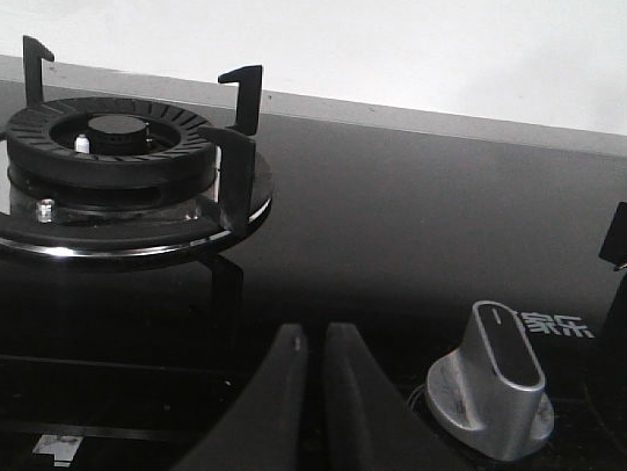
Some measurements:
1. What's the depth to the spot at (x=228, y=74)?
roughly 36.6 centimetres
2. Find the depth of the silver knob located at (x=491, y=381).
roughly 17.8 centimetres
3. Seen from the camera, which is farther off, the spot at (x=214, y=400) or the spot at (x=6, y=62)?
the spot at (x=6, y=62)
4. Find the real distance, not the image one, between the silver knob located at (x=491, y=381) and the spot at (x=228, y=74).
roughly 26.3 centimetres
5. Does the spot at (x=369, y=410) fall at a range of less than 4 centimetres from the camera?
no
